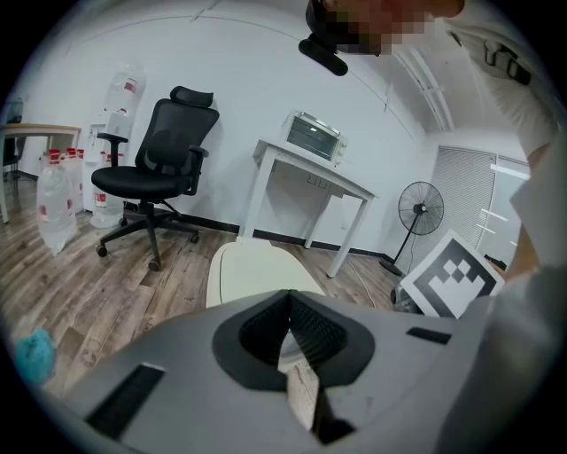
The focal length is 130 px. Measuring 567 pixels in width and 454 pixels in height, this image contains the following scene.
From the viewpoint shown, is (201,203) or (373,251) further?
(373,251)

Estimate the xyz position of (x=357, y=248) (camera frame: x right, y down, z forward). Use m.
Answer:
(1.074, 0.364, 1.804)

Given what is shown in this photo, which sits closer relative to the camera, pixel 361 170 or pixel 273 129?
pixel 273 129

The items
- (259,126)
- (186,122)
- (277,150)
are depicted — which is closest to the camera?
(277,150)

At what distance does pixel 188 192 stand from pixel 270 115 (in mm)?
889

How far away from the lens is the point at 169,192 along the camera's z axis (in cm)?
45.4

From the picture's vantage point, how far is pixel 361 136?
120.3 centimetres

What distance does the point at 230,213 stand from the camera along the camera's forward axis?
3.759 feet

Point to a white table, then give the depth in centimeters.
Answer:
(306, 166), 63.1 centimeters

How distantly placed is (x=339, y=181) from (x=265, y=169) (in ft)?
1.384

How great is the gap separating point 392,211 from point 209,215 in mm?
2507

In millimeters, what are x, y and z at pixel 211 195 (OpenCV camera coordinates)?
(-624, -244, 1042)

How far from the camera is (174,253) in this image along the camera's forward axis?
2.227 feet

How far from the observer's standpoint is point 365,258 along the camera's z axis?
1.778 meters

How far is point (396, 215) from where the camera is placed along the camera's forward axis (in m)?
1.860

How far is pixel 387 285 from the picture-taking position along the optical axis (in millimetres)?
1175

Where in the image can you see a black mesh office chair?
(163,156)

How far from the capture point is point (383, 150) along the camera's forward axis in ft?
4.421

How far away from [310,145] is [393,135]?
164.5 centimetres
